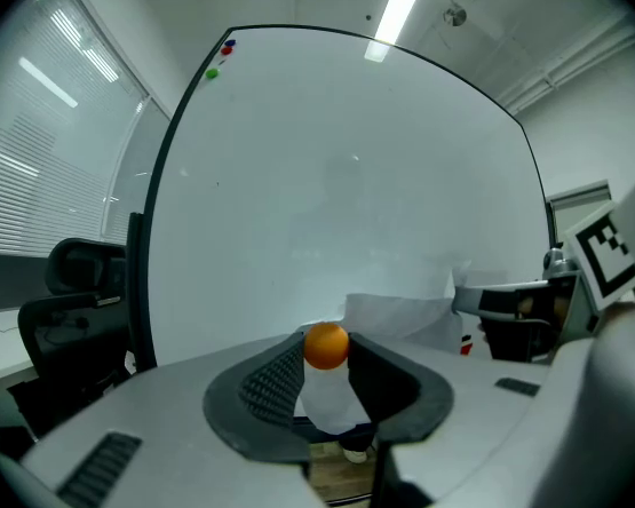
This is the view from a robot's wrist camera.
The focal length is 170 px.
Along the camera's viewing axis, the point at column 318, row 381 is 22.6cm out.
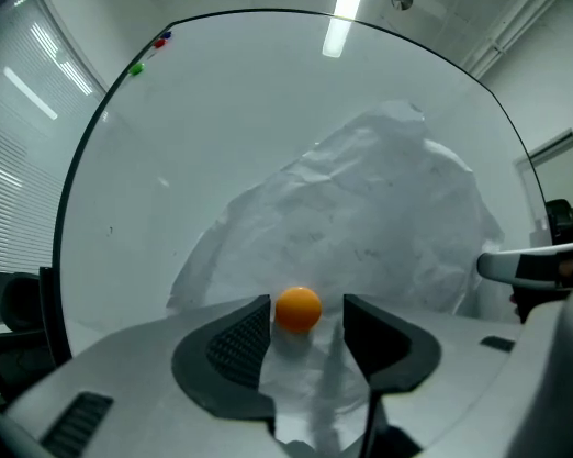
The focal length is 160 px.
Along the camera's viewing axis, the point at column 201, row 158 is 12.8cm out.
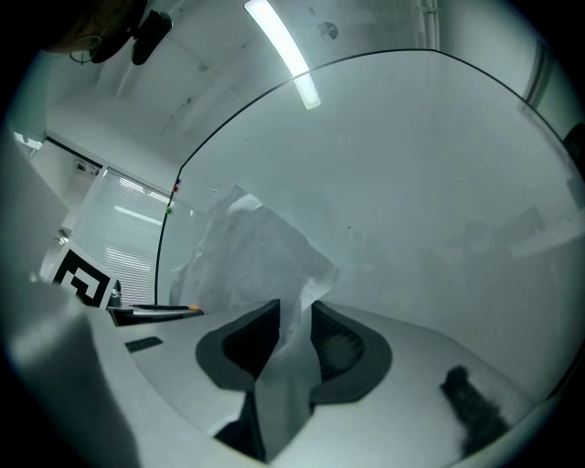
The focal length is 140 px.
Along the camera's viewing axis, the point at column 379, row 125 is 12.9cm out.
